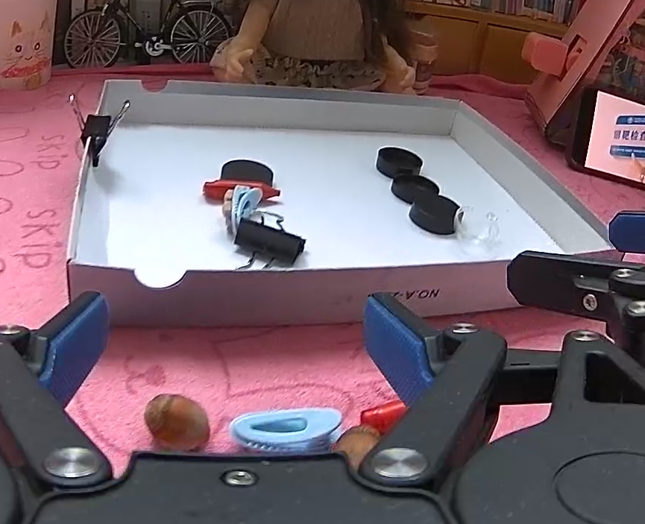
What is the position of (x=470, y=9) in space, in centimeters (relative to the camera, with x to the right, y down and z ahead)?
(18.6, -29.2, 60.0)

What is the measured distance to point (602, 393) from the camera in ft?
0.299

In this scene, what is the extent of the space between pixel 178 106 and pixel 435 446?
383 mm

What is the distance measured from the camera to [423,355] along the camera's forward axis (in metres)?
0.108

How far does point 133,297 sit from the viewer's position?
22.1 centimetres

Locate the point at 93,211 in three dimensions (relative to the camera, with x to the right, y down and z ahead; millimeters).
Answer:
(-121, -25, 277)

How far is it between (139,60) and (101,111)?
0.651ft

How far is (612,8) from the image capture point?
1.478 ft

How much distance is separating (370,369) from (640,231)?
5.29 inches

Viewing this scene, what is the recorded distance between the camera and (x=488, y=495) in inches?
2.33

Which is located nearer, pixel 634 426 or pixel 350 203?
pixel 634 426

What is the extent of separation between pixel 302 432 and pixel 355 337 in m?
0.073

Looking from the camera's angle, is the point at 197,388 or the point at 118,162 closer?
the point at 197,388

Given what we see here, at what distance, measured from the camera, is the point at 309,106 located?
1.418 feet

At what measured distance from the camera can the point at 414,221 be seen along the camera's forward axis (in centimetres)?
35.2

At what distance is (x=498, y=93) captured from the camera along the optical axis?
2.063 ft

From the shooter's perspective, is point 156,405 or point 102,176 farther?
point 102,176

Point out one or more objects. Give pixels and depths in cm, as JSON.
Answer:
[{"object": "shallow white box", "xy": [480, 122], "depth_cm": 44.6}, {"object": "blue hair clip", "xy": [284, 431], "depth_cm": 19.9}, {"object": "nut", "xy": [177, 420], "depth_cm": 18.4}]
